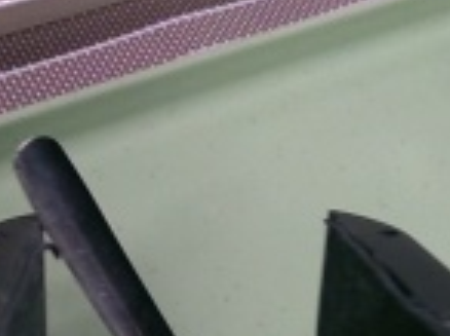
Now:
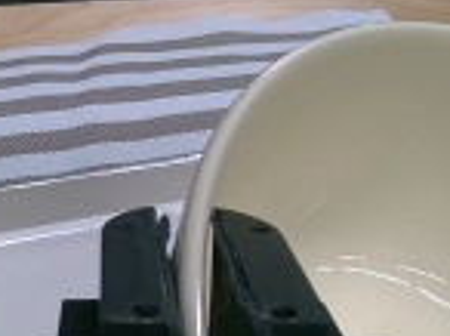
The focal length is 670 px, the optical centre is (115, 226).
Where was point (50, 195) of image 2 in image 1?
out of view
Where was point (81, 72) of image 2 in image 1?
out of view
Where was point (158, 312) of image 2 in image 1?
on the gripper
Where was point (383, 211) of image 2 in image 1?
out of view
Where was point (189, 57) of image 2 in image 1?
out of view
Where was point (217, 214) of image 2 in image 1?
on the gripper
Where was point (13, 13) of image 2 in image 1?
out of view
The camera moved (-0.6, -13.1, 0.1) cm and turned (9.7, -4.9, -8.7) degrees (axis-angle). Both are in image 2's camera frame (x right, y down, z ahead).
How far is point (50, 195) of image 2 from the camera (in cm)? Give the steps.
Same point in image 1: out of view, so can't triangulate
Depth by eye ~ 25.1 cm
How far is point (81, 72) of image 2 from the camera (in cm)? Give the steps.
Same point in image 1: out of view, so can't triangulate
Depth by eye ~ 31.9 cm
